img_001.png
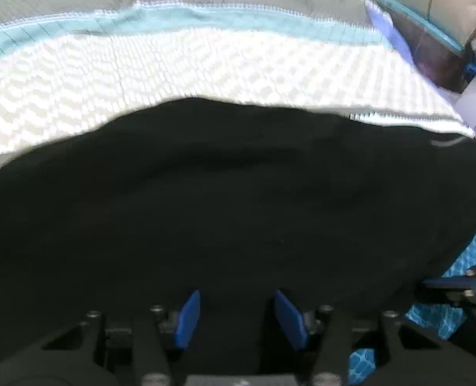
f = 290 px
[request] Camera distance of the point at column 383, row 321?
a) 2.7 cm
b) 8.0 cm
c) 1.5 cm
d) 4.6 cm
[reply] b
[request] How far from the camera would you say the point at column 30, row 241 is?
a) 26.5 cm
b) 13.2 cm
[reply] b
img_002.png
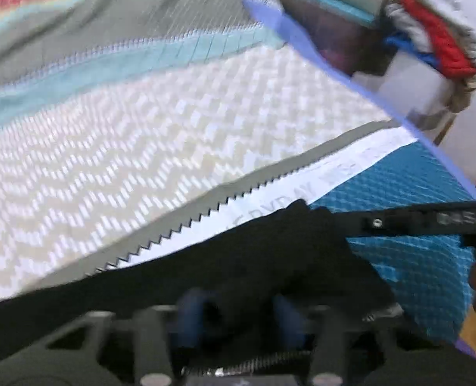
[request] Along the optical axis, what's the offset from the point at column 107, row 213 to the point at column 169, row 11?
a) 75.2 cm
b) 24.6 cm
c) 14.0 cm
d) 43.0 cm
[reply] b
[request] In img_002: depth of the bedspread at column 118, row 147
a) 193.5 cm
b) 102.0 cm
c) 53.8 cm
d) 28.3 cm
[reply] d
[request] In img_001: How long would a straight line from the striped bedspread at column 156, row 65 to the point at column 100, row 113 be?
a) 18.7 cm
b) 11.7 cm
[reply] b
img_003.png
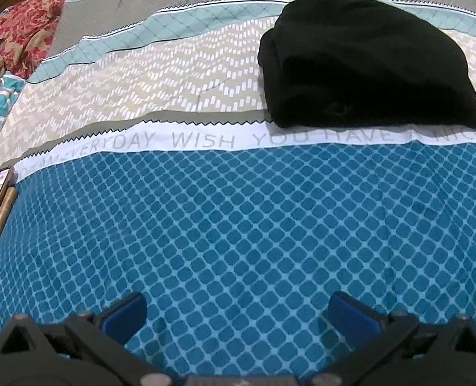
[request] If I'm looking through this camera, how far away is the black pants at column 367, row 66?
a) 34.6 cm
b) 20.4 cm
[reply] b
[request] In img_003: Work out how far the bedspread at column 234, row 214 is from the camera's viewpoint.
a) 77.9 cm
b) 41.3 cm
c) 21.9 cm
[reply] c
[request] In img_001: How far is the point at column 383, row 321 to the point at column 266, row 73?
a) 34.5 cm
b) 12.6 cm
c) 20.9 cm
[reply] a
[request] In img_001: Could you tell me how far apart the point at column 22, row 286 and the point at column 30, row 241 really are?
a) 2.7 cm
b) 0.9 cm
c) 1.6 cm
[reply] a
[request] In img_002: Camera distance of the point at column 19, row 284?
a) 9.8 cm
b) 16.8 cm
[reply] b
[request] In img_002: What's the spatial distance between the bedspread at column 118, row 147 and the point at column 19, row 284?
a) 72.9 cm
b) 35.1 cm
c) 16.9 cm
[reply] c
